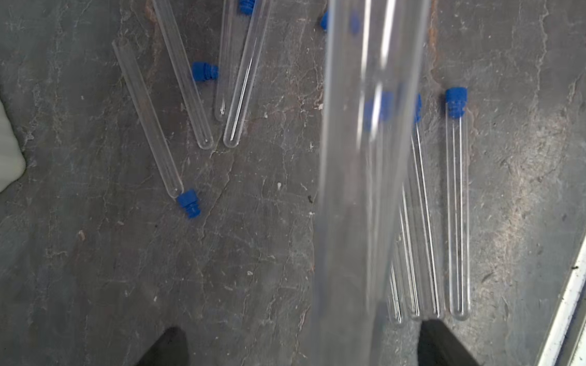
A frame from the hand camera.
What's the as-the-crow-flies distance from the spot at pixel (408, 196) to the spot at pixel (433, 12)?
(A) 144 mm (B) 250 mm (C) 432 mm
(A)
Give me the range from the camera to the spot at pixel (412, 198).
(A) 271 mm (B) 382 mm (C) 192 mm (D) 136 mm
(A)
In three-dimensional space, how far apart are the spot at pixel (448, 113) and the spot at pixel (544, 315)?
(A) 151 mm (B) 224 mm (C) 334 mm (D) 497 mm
(A)
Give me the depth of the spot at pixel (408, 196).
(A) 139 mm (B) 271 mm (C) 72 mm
(B)
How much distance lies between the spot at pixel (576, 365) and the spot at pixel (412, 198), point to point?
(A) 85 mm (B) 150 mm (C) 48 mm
(B)
